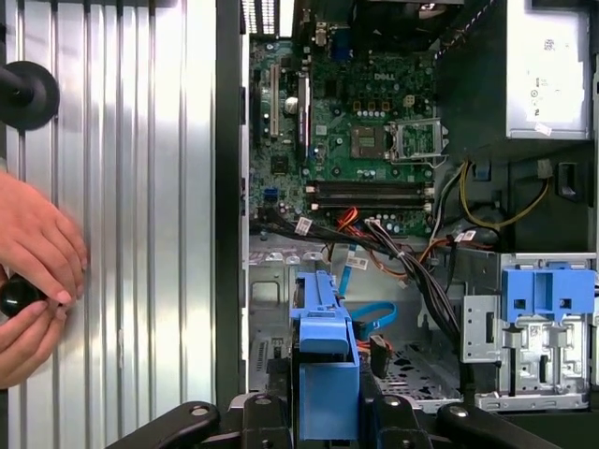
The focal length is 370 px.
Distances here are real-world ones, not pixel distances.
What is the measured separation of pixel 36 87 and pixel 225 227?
13.69 inches

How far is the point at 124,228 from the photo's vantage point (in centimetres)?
46.7

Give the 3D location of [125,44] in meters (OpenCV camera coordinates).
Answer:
(-0.217, -0.233, 0.465)

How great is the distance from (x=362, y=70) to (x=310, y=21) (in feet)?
0.304

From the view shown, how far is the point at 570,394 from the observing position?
33.8 cm

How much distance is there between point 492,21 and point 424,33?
0.211ft

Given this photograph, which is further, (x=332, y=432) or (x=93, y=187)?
(x=93, y=187)

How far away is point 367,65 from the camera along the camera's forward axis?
1.525ft

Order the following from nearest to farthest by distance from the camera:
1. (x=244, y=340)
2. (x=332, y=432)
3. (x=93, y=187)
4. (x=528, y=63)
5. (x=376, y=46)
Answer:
(x=332, y=432), (x=244, y=340), (x=528, y=63), (x=376, y=46), (x=93, y=187)

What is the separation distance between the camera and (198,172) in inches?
18.59

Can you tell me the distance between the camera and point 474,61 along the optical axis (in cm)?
38.9

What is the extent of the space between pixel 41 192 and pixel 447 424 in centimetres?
52.1

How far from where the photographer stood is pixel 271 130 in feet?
1.474

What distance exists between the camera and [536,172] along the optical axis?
0.433 metres

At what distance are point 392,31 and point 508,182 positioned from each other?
0.826ft

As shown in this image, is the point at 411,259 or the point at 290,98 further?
the point at 290,98

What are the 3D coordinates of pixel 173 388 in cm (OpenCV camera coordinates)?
(-15.9, 20.6, 47.3)

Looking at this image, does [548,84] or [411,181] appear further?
[411,181]

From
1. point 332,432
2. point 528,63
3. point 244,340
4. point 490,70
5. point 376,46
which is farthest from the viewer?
point 376,46

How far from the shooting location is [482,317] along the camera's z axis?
330mm

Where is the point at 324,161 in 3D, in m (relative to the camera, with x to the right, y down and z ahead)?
(0.033, -0.084, 0.465)

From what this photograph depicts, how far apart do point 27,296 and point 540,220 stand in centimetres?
58.7

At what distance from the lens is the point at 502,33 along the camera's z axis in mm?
346
